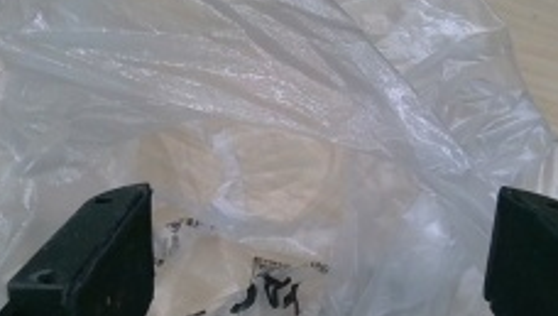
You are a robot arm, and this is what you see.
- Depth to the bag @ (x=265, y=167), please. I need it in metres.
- Roughly 0.234 metres.
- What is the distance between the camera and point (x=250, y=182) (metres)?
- Around 0.231 metres.
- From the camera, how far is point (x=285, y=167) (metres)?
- Around 0.234 metres.
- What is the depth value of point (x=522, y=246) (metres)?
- Maybe 0.090 metres.
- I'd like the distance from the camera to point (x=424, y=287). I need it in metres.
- Roughly 0.182 metres from the viewpoint.
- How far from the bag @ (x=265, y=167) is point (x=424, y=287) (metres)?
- About 0.086 metres.
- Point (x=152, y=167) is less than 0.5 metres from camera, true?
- yes
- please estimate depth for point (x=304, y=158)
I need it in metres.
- About 0.235 metres.
